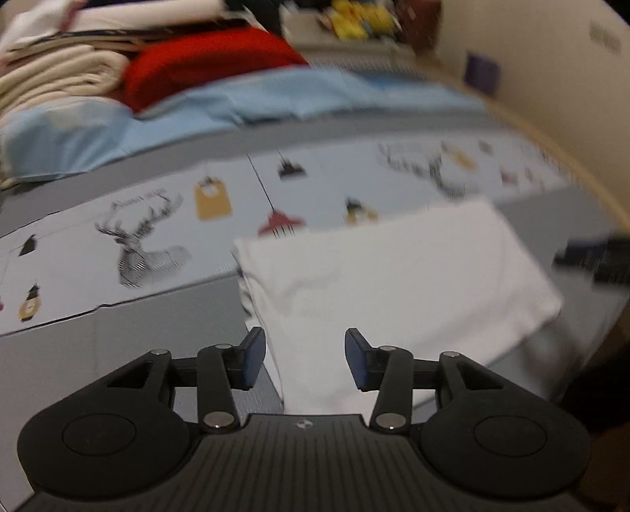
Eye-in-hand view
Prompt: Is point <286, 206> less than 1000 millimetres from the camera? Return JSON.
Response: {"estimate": true}

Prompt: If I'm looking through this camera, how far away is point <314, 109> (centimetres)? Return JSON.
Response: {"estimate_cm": 75.2}

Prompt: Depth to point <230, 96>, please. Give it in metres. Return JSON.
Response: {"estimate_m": 0.691}

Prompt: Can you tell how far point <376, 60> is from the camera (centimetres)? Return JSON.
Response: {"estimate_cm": 125.0}

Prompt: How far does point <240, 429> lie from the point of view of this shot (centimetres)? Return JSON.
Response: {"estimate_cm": 5.8}

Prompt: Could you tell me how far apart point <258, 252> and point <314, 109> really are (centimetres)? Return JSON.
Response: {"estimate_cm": 54.2}

